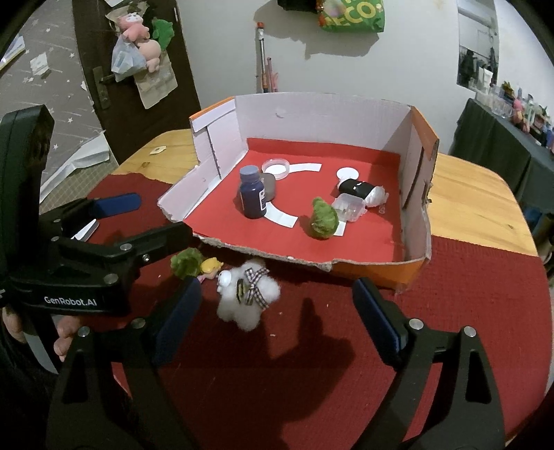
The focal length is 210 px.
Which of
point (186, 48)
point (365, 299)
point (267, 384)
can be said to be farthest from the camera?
point (186, 48)

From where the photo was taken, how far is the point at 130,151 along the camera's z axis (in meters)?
0.991

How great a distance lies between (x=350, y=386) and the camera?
119mm

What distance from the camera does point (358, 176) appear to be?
0.285m

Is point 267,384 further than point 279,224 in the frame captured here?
No

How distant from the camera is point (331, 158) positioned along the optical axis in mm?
321

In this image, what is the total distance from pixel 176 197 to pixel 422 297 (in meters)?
0.298

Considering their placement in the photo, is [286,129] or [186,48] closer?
[286,129]

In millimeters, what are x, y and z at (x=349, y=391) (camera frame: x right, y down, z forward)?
(56, 130, 117)

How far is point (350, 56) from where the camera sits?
0.857 m

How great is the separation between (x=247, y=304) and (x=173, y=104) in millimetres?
1533

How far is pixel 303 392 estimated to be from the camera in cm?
12.3

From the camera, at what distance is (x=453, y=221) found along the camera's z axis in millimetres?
213

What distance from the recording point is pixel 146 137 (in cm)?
108.4

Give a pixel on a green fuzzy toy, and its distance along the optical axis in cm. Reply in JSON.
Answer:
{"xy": [323, 219], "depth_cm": 19.7}

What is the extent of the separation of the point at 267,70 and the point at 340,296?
4.233ft

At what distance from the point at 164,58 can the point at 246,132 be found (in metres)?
1.256

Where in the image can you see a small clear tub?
(350, 207)

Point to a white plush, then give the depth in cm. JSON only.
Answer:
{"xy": [248, 297], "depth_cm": 15.7}

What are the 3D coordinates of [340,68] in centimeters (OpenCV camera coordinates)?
(36.3, -85.6, 93.3)

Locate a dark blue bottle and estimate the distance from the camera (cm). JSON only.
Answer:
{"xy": [252, 197], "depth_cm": 23.0}
